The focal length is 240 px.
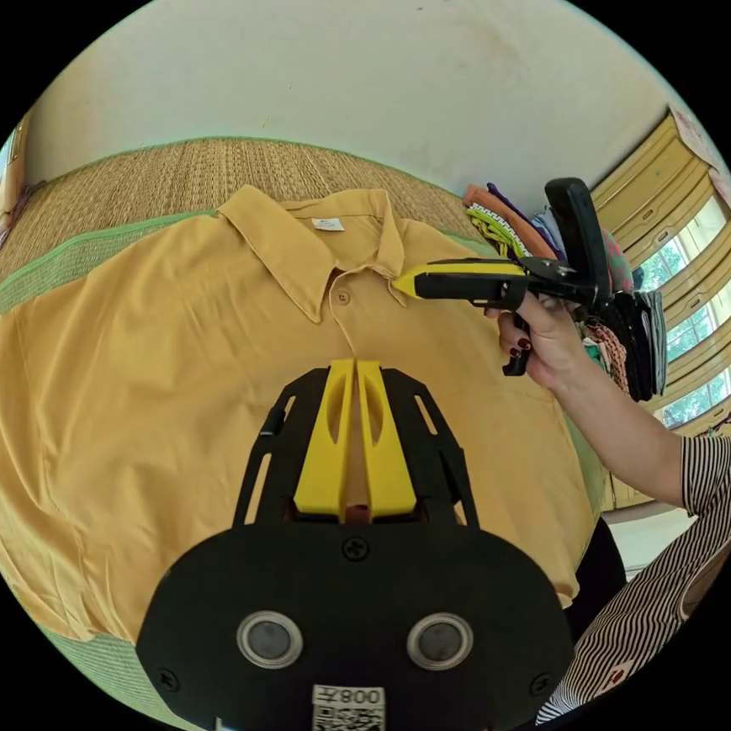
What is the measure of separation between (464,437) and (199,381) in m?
0.229

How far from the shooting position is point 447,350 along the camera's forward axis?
249 millimetres

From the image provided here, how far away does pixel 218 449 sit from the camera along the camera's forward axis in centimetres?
12.4

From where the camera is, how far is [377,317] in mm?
221

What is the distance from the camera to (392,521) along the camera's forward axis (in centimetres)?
6.0

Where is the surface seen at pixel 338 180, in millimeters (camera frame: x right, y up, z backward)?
(-41, 297, -311)

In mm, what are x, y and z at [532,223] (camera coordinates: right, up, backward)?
(443, 377, -469)

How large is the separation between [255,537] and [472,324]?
311mm

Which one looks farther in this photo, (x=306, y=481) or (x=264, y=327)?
(x=264, y=327)

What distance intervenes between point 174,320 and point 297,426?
13.7 cm

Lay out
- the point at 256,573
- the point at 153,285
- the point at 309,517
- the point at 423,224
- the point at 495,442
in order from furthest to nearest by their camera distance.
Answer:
the point at 423,224 → the point at 495,442 → the point at 153,285 → the point at 309,517 → the point at 256,573

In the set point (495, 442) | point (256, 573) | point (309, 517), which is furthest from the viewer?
point (495, 442)

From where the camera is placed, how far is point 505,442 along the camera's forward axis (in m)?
0.237

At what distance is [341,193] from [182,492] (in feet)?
1.133

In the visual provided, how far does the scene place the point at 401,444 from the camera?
79 mm

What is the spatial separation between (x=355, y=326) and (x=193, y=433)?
150 millimetres

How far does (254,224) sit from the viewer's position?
180 mm

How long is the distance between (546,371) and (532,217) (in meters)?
1.039

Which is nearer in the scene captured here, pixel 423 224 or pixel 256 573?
pixel 256 573

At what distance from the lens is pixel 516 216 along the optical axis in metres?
0.469

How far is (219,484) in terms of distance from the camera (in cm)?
11.7

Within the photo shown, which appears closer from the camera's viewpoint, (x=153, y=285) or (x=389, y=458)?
(x=389, y=458)

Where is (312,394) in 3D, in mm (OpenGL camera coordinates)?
(-22, -12, -97)
